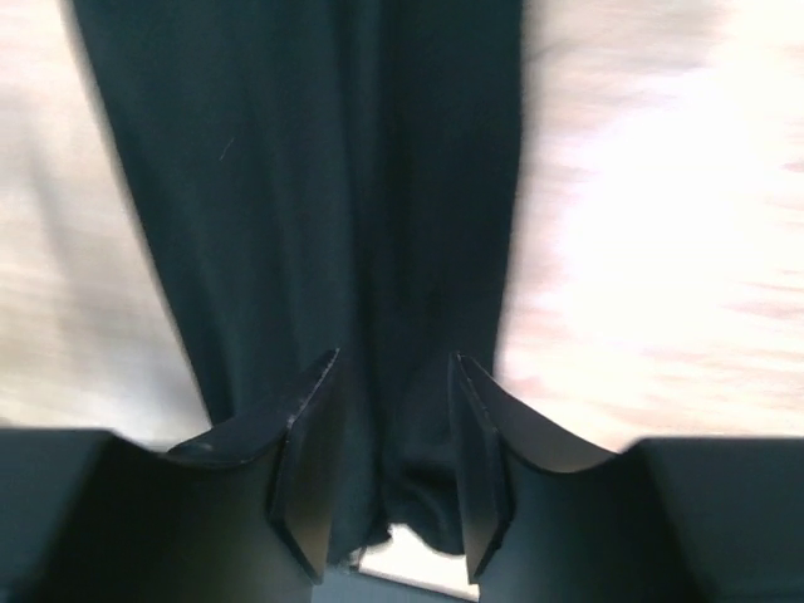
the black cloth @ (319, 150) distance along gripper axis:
6.5 cm
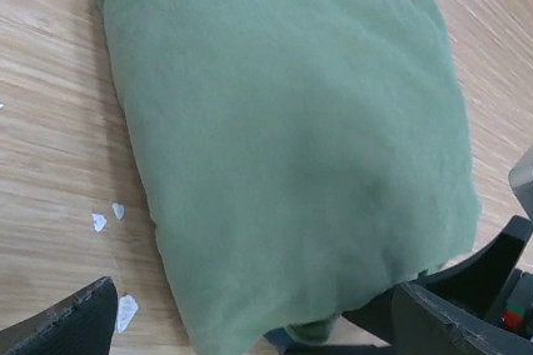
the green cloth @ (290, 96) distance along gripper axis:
12.9 cm
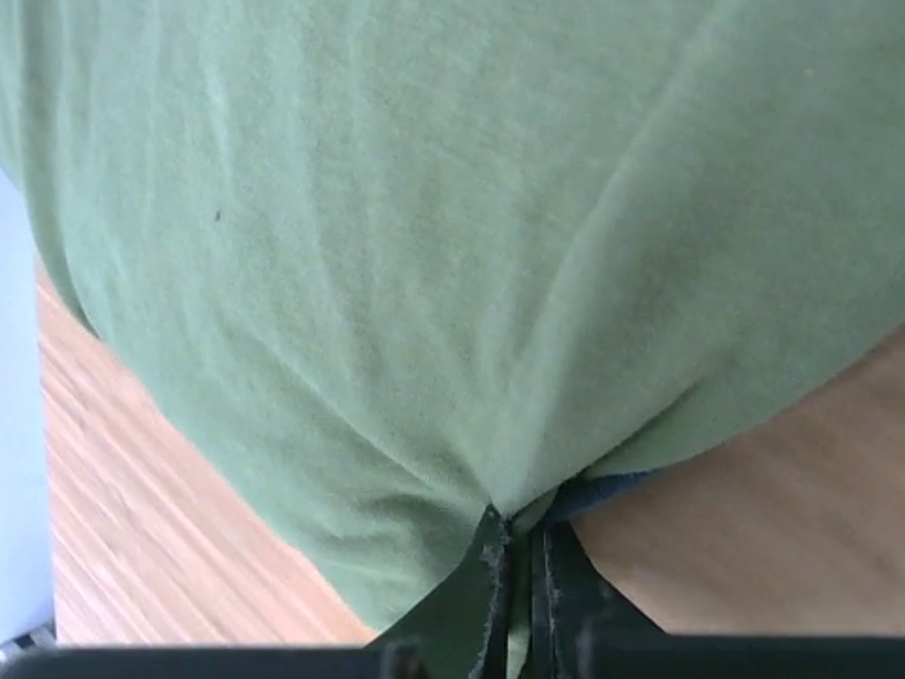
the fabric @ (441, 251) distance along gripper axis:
2.7 cm
